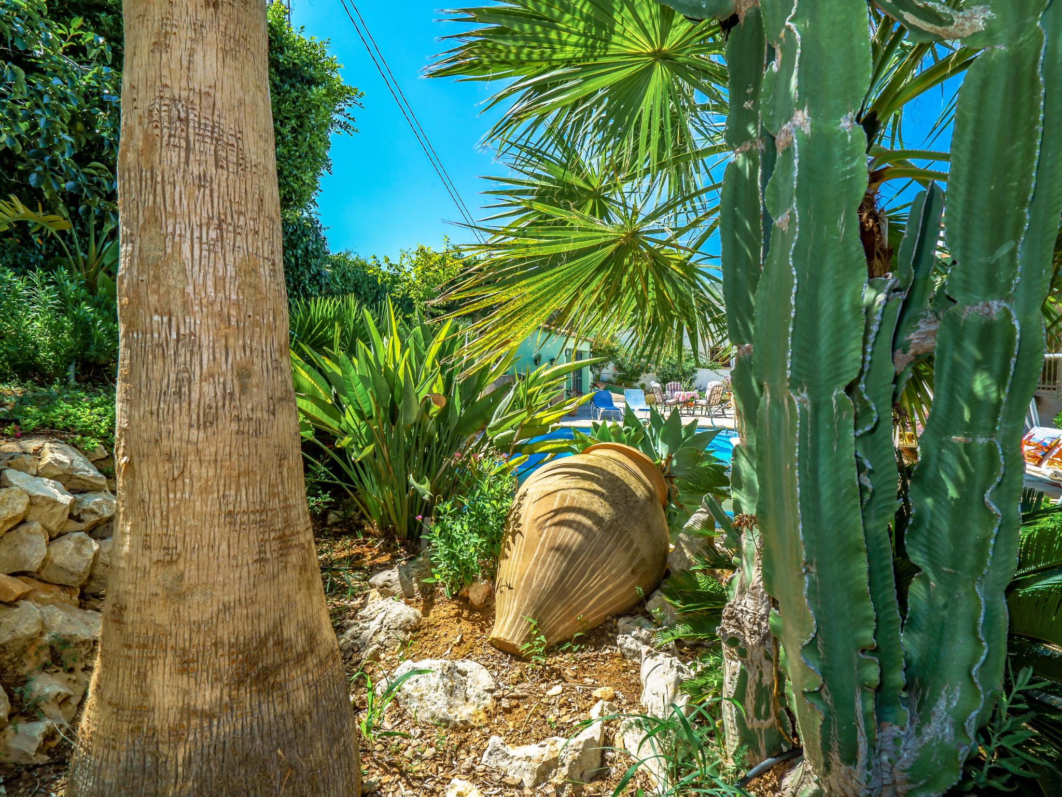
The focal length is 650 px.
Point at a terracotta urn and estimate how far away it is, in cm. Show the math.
Pixel: (580, 545)
Edges: (503, 649), (646, 456)
Span in pixels = √((646 - 503)² + (649 - 456)²) = 240 px
Real span ≈ 83.7 cm
Depth = focal length × real span / span in pixels = 650 × 83.7 / 240 = 226.7 cm
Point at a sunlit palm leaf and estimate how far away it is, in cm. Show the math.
Pixel: (592, 278)
Edges: (444, 298), (716, 274)
Span in pixels = √((716 - 444)² + (298 - 274)²) = 273 px
Real span ≈ 99.2 cm
Depth = focal length × real span / span in pixels = 650 × 99.2 / 273 = 236.2 cm
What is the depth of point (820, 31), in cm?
119.6
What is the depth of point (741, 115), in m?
1.448
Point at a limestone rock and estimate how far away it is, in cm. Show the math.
Pixel: (446, 692)
Edges: (389, 679), (493, 697)
Span in pixels = √((493 - 389)² + (697 - 679)²) = 106 px
Real span ≈ 30.4 cm
Depth = focal length × real span / span in pixels = 650 × 30.4 / 106 = 186.4 cm
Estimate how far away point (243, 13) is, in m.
1.496
